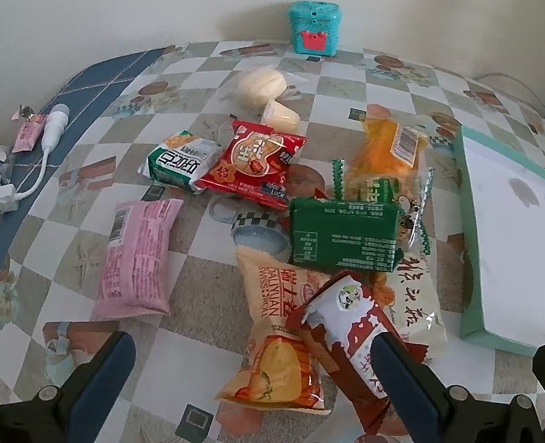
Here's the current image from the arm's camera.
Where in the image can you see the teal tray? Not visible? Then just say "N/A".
column 474, row 328
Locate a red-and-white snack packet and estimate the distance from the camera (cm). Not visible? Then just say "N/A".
column 348, row 342, 12 cm
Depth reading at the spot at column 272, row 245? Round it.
22 cm.
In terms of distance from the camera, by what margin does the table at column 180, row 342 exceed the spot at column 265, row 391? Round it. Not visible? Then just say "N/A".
5 cm.
